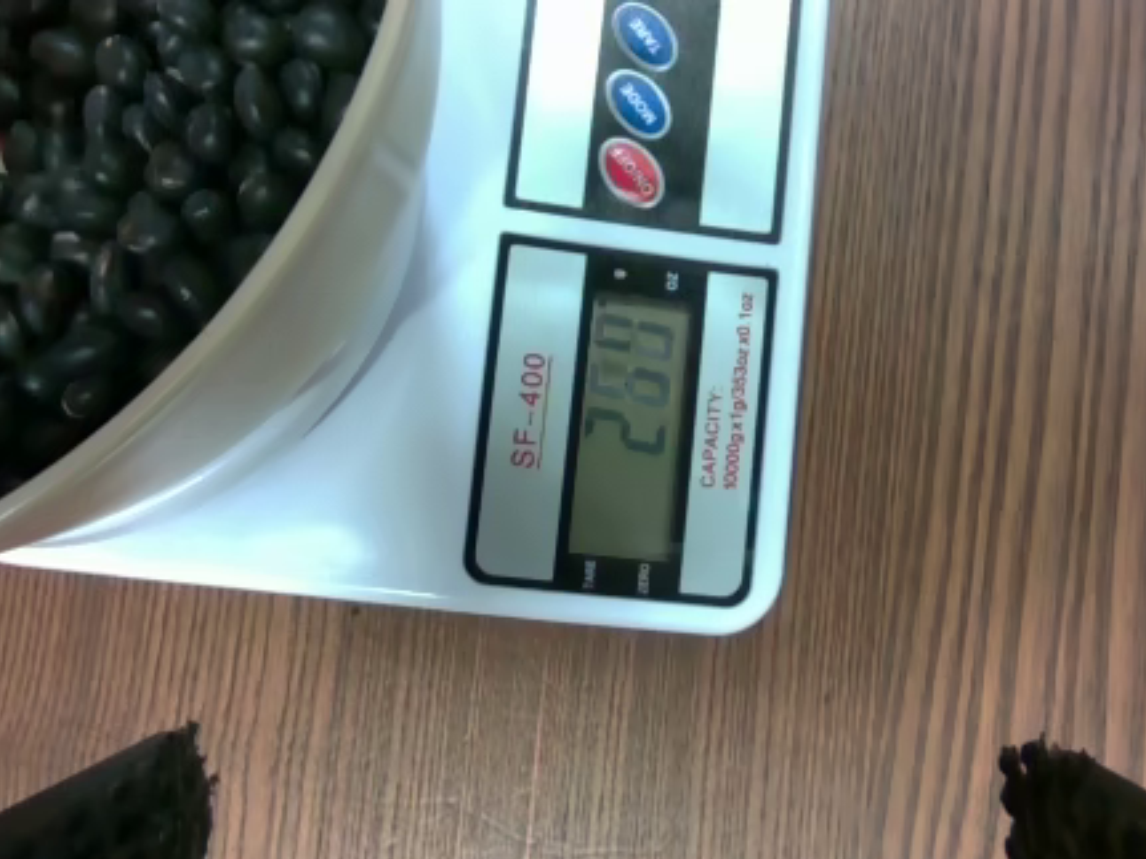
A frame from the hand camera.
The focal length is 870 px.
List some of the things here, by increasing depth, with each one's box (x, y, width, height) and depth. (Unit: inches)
- black bean: [181, 189, 50, 56]; 5.0 in
- black bean: [160, 255, 63, 69]; 5.0 in
- black bean: [144, 144, 58, 58]; 5.1 in
- black bean: [237, 173, 58, 58]; 5.1 in
- black bean: [183, 101, 54, 64]; 5.1 in
- black bean: [234, 64, 51, 77]; 5.1 in
- black bean: [271, 128, 48, 56]; 5.1 in
- black bean: [279, 59, 48, 63]; 5.2 in
- black bean: [173, 45, 58, 53]; 5.2 in
- black bean: [96, 35, 53, 61]; 5.4 in
- black bean: [29, 29, 64, 53]; 5.5 in
- white digital kitchen scale: [3, 0, 824, 633]; 6.6 in

